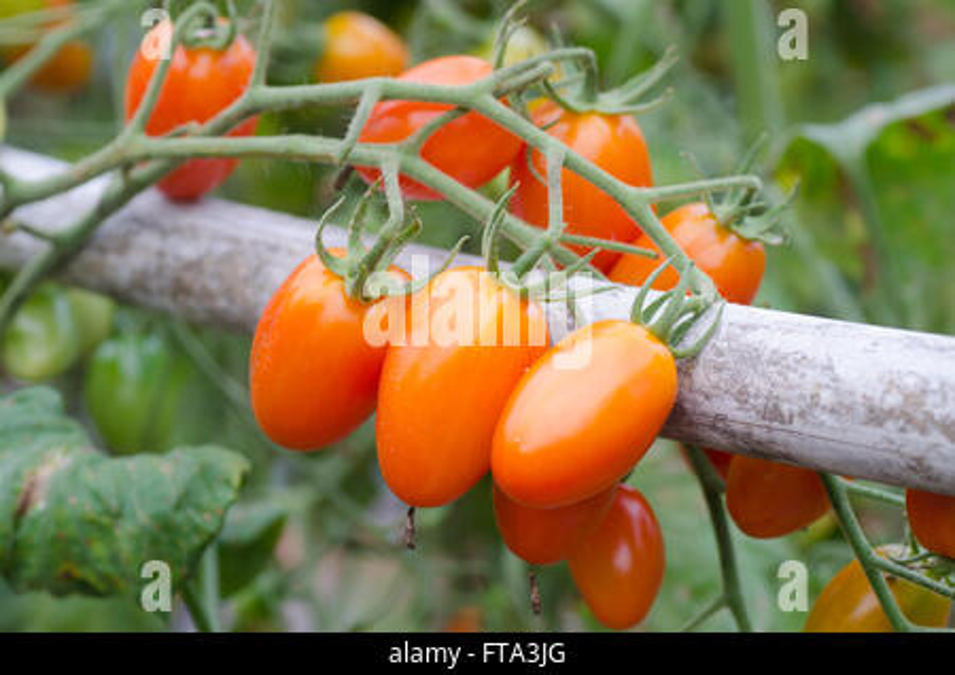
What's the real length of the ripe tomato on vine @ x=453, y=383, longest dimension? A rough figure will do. Approximately 2 in.
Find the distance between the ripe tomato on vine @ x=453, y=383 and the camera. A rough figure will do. Approximately 13 in.
